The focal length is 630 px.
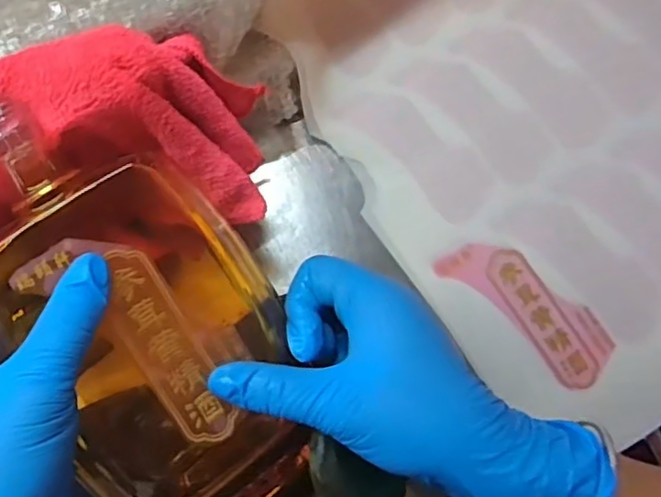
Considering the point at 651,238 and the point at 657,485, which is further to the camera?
the point at 651,238

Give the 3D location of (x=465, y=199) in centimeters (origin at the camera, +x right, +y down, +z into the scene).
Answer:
(8.0, -3.0, 40.3)

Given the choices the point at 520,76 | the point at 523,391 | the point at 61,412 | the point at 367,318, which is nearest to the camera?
the point at 61,412

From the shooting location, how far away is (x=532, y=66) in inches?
16.85

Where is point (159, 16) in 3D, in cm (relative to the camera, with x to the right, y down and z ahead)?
(-7.9, -10.6, 27.9)

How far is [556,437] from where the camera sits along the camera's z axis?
26.8 centimetres

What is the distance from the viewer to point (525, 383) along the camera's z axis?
384 millimetres

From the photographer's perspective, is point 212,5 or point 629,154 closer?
point 212,5

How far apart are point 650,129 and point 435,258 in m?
0.163

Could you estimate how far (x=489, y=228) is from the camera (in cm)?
40.2

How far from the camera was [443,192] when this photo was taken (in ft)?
1.317

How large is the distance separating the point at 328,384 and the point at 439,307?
14.8 centimetres

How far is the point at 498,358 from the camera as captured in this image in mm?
385

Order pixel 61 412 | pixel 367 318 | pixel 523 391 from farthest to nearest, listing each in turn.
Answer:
1. pixel 523 391
2. pixel 367 318
3. pixel 61 412

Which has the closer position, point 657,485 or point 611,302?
point 657,485

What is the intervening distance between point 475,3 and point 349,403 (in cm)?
30.2

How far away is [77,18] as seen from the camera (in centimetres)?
26.0

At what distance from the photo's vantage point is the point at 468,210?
1.318 feet

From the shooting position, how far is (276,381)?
0.255 m

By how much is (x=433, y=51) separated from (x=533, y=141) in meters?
0.085

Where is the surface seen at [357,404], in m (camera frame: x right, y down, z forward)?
(0.009, 0.061, 0.250)

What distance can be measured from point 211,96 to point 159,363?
122 mm

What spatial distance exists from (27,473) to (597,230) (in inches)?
13.47
